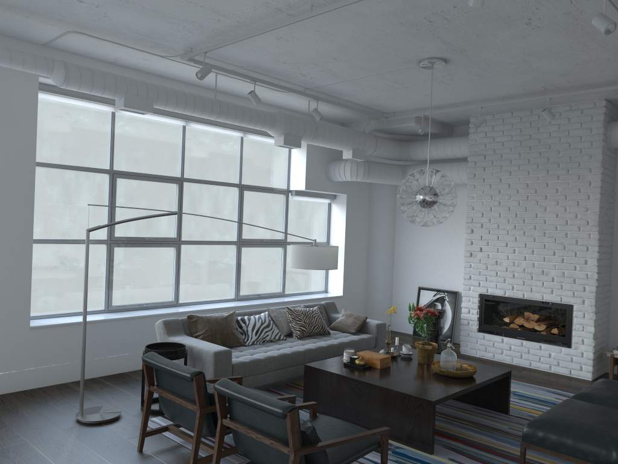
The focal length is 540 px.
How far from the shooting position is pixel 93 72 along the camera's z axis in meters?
4.67

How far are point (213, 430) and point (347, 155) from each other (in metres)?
4.66

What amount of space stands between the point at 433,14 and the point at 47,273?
57.0 ft

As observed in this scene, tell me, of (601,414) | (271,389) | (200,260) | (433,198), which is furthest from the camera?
(200,260)

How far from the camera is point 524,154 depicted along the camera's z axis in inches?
264

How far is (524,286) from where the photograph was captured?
6694 millimetres

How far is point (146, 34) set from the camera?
4.59 metres

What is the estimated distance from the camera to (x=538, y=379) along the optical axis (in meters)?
6.12

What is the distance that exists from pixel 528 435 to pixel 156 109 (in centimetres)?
497

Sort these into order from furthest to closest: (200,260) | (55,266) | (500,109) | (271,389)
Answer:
(200,260)
(55,266)
(500,109)
(271,389)

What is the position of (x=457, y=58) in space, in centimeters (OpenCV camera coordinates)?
(136, -159, 489)

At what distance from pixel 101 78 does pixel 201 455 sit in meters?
3.25

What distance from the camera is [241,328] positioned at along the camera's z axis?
5.60 m

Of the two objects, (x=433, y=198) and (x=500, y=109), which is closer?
(x=433, y=198)

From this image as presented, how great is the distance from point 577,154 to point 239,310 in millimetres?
4510

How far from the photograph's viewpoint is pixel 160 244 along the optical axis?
6353 millimetres

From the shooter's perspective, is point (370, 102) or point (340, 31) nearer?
point (340, 31)

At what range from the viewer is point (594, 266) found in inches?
242

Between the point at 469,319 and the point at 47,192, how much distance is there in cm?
1609

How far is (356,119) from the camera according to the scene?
25.7 feet

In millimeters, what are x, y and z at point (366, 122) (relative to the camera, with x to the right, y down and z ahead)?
(840, -1614, 7887)

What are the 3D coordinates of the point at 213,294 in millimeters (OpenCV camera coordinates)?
(-4449, 2924, 25050)

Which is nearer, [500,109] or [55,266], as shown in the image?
[500,109]
